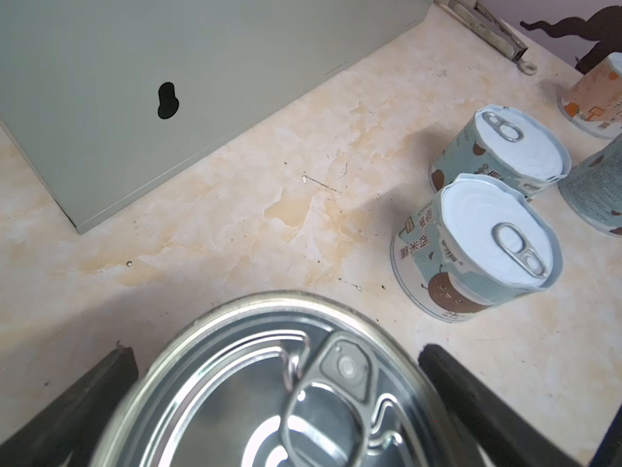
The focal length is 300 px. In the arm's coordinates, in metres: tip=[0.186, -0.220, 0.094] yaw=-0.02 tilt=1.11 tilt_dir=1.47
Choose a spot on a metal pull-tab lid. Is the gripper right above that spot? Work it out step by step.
Metal pull-tab lid: pixel (526, 256)
Where the gripper would land: (271, 368)
Error right in the picture ≈ 0.153 m
Error up in the picture ≈ 0.060 m
Picture right, in the arm's axes = (cos(yaw), sin(yaw)) = (cos(-0.02), sin(-0.02)) = (1.000, -0.020)
Picture up, in the arm's axes = (-sin(yaw), cos(yaw)) = (0.020, 1.000)
Move = error right × picture right + error up × picture up = 0.153 × (1.000, -0.020) + 0.060 × (0.020, 1.000) = (0.154, 0.057) m
New position = tip + move = (0.186, -0.220) + (0.154, 0.057) = (0.340, -0.163) m
Length of the move = √(0.154² + 0.057²) = 0.164 m
Lined up (within 0.02 m)? 0.164 ≥ 0.02, so no
